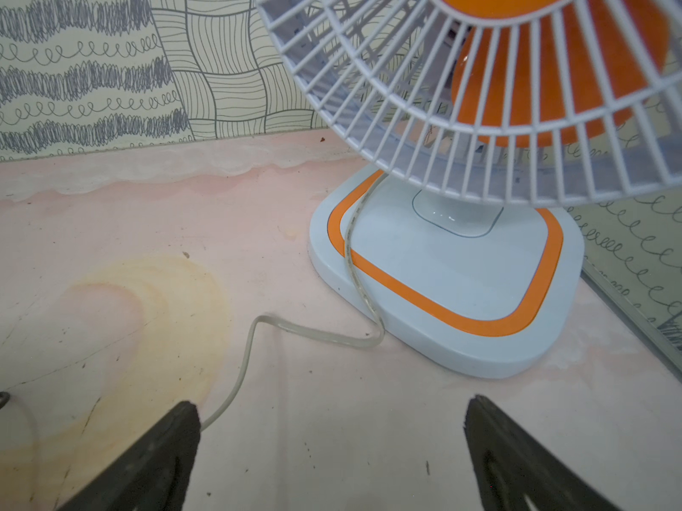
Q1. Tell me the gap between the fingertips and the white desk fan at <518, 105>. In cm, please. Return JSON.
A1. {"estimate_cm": 12.2}

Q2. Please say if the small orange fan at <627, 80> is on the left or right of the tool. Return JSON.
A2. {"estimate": "right"}

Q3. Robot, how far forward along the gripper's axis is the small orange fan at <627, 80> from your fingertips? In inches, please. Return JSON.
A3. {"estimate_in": 1.5}

